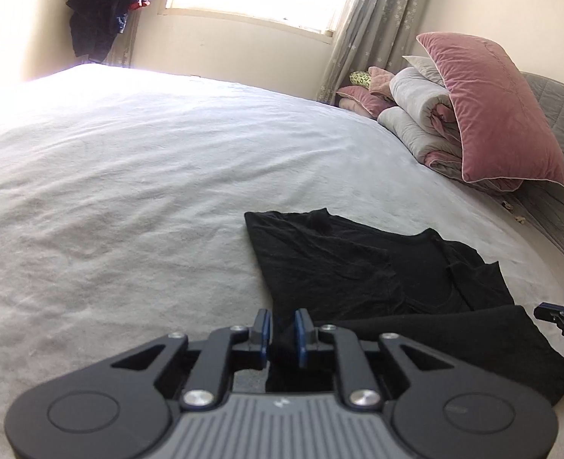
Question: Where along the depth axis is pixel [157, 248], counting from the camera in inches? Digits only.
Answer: 8.4

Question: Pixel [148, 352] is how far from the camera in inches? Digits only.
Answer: 3.1

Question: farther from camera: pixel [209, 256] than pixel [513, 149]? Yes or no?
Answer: no

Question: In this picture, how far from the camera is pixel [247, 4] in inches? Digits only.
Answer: 70.3

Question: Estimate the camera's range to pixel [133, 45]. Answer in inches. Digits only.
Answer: 67.7

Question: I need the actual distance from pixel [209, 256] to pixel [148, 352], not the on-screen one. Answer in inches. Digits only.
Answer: 5.7

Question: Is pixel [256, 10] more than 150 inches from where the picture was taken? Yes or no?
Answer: no

